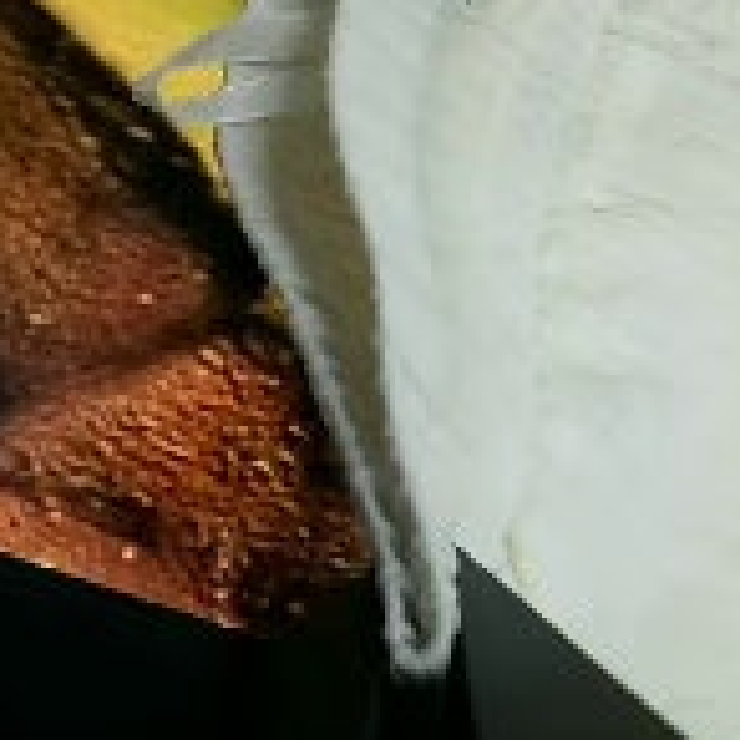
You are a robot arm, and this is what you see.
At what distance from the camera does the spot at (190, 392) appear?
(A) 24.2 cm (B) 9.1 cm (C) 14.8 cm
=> A
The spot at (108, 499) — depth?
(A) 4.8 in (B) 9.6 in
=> B
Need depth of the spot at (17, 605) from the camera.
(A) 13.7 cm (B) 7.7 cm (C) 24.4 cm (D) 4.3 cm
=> C
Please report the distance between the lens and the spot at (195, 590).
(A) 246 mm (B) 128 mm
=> A
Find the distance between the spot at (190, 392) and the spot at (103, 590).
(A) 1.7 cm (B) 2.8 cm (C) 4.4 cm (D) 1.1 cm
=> C
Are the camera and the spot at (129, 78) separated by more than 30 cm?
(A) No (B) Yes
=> A
